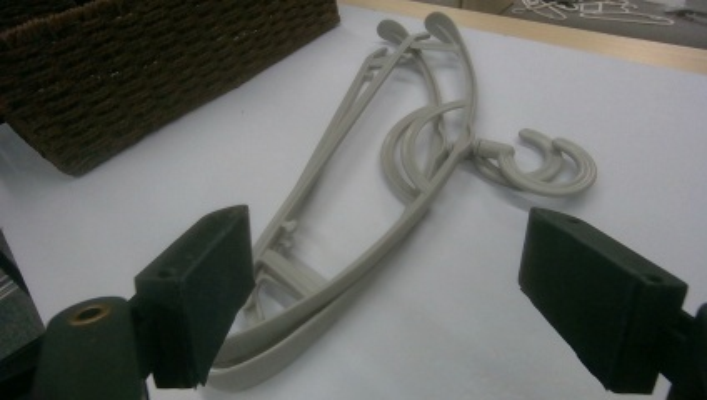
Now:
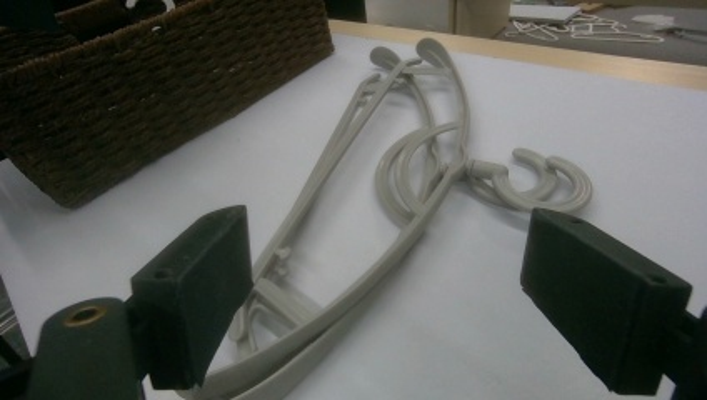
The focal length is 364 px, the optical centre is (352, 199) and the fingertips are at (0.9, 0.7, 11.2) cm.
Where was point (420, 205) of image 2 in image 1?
[425, 182]
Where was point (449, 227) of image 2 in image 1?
[453, 204]
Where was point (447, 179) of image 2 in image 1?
[453, 157]
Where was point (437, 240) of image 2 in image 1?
[441, 217]
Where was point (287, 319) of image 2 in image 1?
[293, 289]
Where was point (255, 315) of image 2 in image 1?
[262, 285]
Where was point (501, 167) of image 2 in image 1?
[507, 147]
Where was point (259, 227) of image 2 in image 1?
[264, 200]
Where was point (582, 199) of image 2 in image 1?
[587, 181]
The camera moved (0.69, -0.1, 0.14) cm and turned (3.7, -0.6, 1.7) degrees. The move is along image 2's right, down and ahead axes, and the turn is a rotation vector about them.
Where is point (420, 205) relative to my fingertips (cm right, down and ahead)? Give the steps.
Same point in image 1: (425, 182)
Lens distortion: small
Corrected for the turn = (425, 182) rotated by (-3.7, 0.6, -1.7) degrees = (429, 203)
Parallax in x = 429 - 420 = 9 px, too small to triangulate
Depth ≈ 26.9 cm
Right of the camera = (x - centre x) × depth / focal length = (420 - 352) × 26.9 / 364 = 5.0 cm
Down from the camera = (y - centre y) × depth / focal length = (205 - 199) × 26.9 / 364 = 0.4 cm
From the fingertips = (right, down, depth) - fingertips = (5.0, 0.4, 26.9) - (0.9, 0.7, 11.2) = (4.1, -0.3, 15.7) cm
Is that point where the fingertips would close? no
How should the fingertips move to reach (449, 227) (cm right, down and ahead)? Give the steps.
Same point in image 1: (453, 204)
Lens distortion: small
Corrected for the turn = (453, 204) rotated by (-3.7, 0.6, -1.7) degrees = (458, 225)
Parallax in x = 458 - 449 = 9 px, too small to triangulate
Depth ≈ 25.5 cm
Right of the camera = (x - centre x) × depth / focal length = (449 - 352) × 25.5 / 364 = 6.8 cm
Down from the camera = (y - centre y) × depth / focal length = (227 - 199) × 25.5 / 364 = 2.0 cm
From the fingertips = (right, down, depth) - fingertips = (6.8, 2.0, 25.5) - (0.9, 0.7, 11.2) = (5.9, 1.3, 14.3) cm
Is that point where the fingertips would close? no
